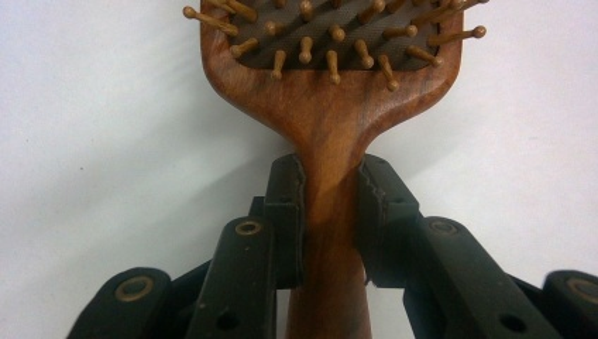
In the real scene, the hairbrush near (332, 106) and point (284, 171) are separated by 23 millimeters, point to point.
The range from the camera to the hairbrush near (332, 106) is 89 millimeters.
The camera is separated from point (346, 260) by 87 millimeters.
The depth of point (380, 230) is 73 millimeters.
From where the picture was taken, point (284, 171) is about 90 millimeters away.
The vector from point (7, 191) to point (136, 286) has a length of 123 millimeters.
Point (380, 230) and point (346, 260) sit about 19 millimeters from each other.
